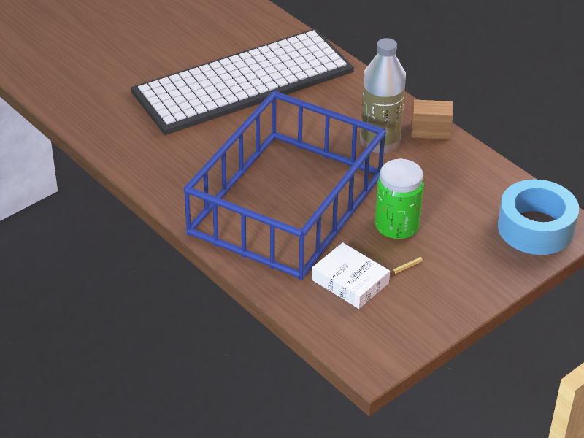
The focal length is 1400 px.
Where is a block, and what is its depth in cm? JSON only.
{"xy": [431, 119], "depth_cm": 224.8}
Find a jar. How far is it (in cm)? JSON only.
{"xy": [399, 198], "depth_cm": 203.9}
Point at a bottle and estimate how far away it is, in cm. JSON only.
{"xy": [383, 96], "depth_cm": 217.1}
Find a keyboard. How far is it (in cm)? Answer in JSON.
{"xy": [240, 80], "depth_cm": 235.5}
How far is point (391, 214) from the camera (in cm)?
206.4
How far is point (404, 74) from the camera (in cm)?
217.6
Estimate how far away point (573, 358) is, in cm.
284.7
